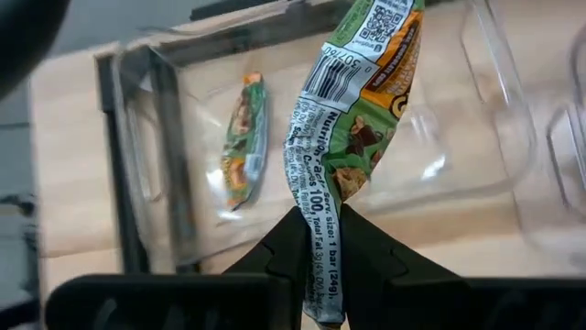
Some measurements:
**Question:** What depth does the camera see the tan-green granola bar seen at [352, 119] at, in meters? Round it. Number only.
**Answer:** 0.10

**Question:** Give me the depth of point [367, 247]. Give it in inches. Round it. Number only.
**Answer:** 3

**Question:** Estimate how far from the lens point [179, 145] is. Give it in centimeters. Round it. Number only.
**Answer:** 31

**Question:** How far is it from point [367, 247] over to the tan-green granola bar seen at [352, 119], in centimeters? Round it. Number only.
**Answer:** 4

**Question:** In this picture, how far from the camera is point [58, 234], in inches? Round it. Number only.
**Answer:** 13

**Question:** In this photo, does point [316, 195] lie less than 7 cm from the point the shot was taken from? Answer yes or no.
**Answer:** no

